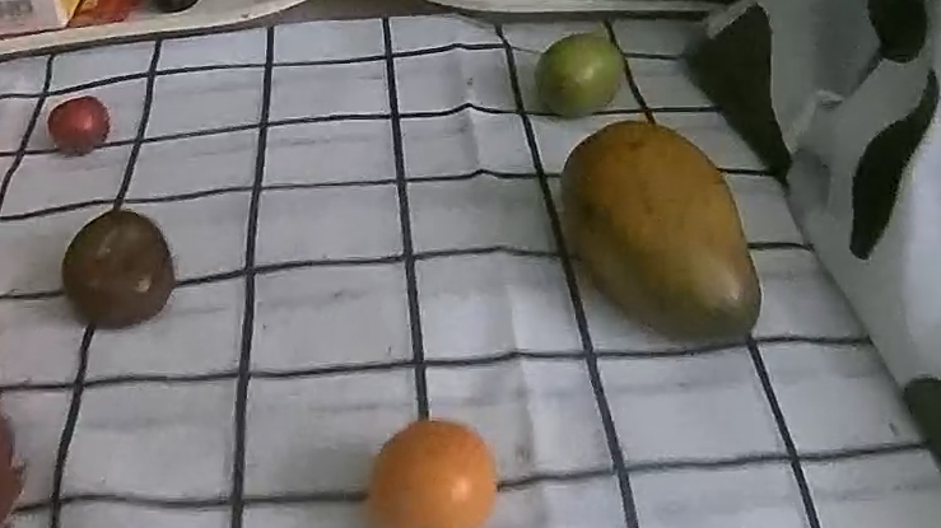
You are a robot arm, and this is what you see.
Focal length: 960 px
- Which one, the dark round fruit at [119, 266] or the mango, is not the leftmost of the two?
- the mango
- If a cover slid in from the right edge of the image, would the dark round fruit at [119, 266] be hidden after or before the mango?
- after
